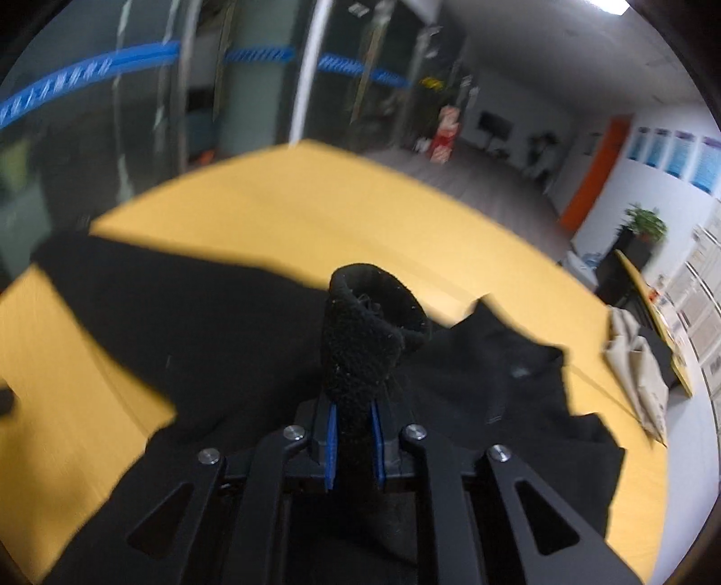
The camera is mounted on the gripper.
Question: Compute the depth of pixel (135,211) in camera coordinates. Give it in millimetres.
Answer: 379 millimetres from the camera.

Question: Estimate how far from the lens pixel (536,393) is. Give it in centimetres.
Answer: Around 29 centimetres.

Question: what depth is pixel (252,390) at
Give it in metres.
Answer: 0.23 metres from the camera.

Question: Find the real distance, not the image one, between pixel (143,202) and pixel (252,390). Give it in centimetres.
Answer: ~47 centimetres

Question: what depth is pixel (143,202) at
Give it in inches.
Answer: Around 16 inches.

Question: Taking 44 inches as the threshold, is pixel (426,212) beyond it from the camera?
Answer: No.

